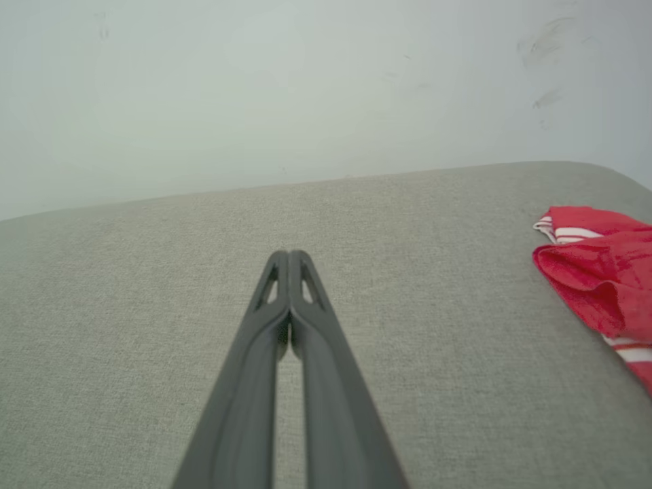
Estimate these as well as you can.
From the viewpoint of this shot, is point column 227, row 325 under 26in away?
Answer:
Yes
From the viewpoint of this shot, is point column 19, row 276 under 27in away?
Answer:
Yes
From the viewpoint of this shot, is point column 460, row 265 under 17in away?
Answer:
Yes
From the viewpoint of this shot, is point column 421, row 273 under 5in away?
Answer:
No
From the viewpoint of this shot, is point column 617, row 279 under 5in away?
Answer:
No
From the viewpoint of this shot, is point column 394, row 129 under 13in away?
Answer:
No
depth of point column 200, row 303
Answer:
11.6in
